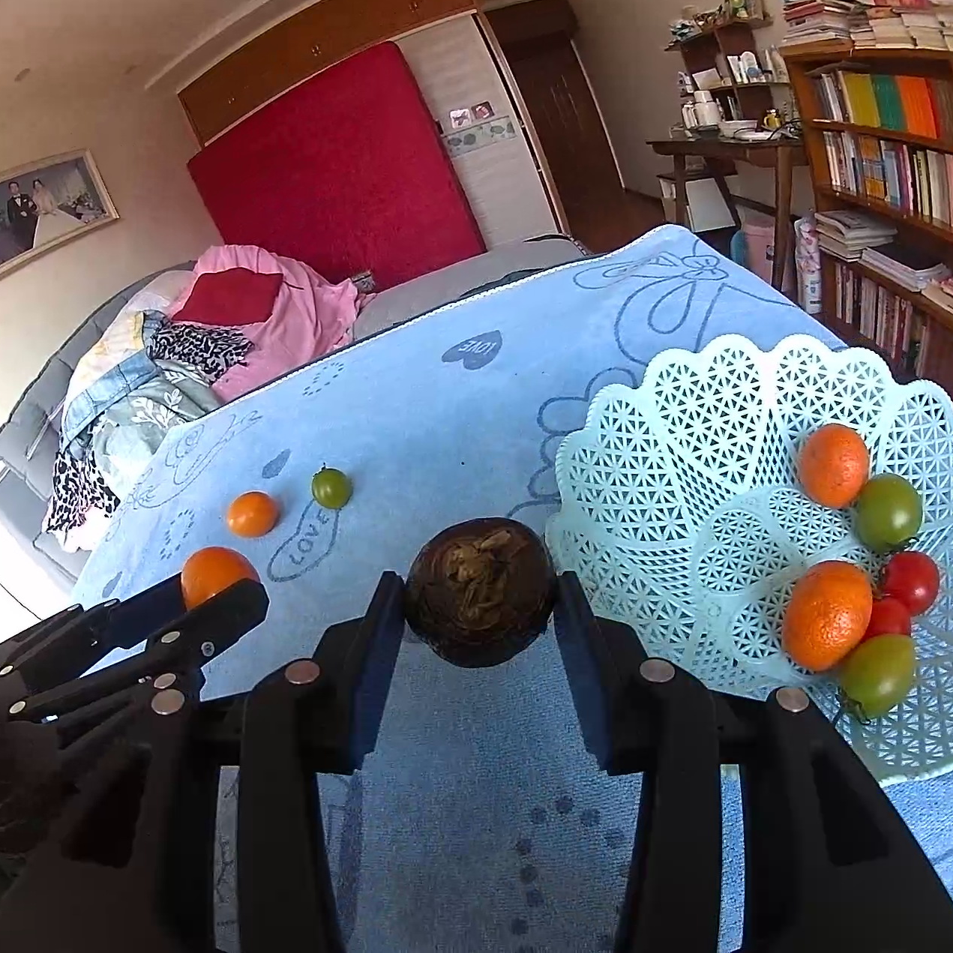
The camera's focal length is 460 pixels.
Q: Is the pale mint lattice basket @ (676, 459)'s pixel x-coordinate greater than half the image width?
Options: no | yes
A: yes
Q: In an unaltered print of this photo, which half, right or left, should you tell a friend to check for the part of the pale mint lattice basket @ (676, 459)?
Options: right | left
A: right
